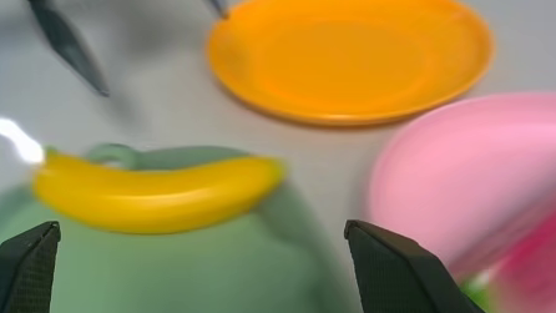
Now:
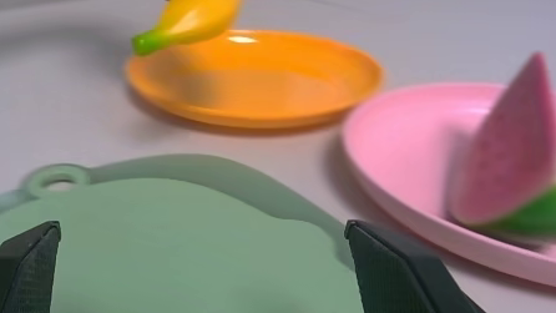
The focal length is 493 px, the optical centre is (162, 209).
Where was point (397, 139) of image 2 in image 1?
[446, 154]
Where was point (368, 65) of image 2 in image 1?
[478, 38]
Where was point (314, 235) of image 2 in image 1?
[292, 257]
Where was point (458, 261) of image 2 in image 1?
out of view
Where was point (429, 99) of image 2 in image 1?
[520, 102]
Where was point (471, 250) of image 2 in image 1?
out of view
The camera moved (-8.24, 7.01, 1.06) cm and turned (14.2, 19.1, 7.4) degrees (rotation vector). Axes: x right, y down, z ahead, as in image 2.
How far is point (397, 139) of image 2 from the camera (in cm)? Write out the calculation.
In image 1: (446, 154)
Lens distortion: small
Corrected for the turn = (446, 154) rotated by (-14.2, -19.1, -7.4) degrees = (255, 255)
Disparity in x = 255 − 397 = -142 px
Pixels from centre = 255 − 162 = 93 px
Depth = (focal length × move right − pixels from centre × move ahead) ÷ disparity = (493 × (-8.24) − 93 × 1.06) ÷ (-142) = (-4062.32 − 98.58) ÷ (-142) = -4160.9 ÷ (-142) = 29.3 cm
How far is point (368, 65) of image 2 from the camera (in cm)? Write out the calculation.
In image 1: (478, 38)
Lens distortion: small
Corrected for the turn = (478, 38) rotated by (-14.2, -19.1, -7.4) degrees = (258, 157)
Disparity in x = 258 − 368 = -110 px
Pixels from centre = 258 − 162 = 96 px
Depth = (focal length × move right − pixels from centre × move ahead) ÷ disparity = (493 × (-8.24) − 96 × 1.06) ÷ (-110) = (-4062.32 − 101.76) ÷ (-110) = -4164.08 ÷ (-110) = 37.9 cm
